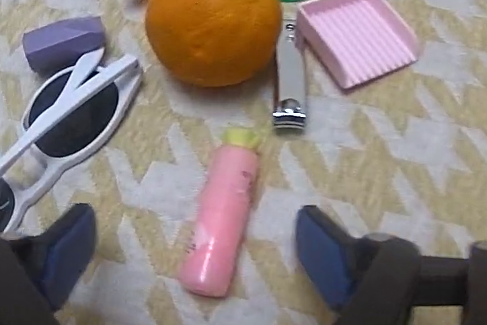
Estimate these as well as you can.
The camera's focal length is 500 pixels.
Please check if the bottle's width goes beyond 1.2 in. No
